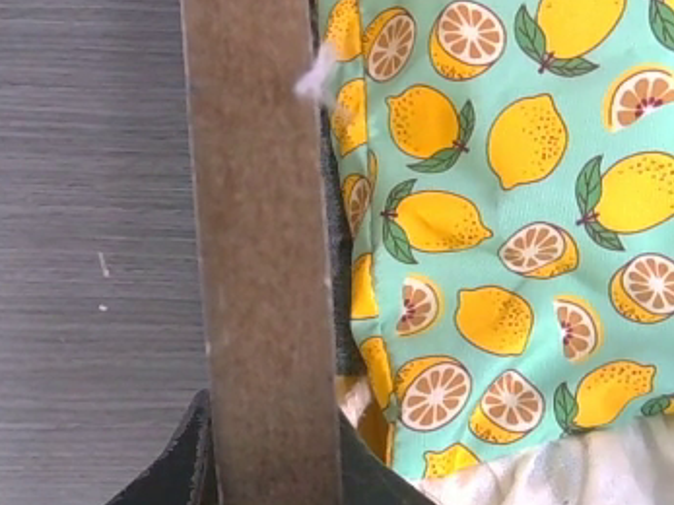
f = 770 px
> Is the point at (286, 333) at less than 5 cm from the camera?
No.
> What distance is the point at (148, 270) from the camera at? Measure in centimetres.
30.9 cm.
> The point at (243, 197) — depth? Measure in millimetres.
77 mm.
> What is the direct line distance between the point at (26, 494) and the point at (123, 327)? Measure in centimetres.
7.5 cm.
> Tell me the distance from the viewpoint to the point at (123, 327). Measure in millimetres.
302 mm.
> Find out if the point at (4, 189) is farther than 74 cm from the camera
No.
